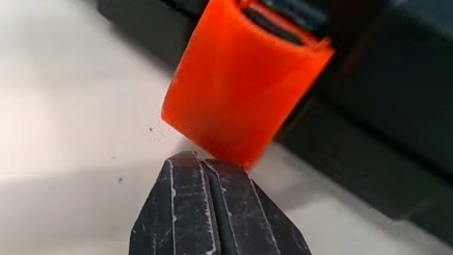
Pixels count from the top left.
Operator: I'm about to grab the object @ (243, 80). How wide is it?
Robot: 2.6 cm
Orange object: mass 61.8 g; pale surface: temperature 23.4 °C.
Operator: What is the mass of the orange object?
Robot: The mass of the orange object is 61.8 g.
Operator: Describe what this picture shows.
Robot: A close-up, slightly blurry view shows dark, scuffed gripper fingers next to a bright orange object on a whitish surface, with dark objects behind it.
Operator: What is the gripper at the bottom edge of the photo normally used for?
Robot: It is normally used for grasping and holding objects so they can be moved.
Operator: I want to know how far the object @ (243, 80) is from the camera.
Robot: 8.3 cm
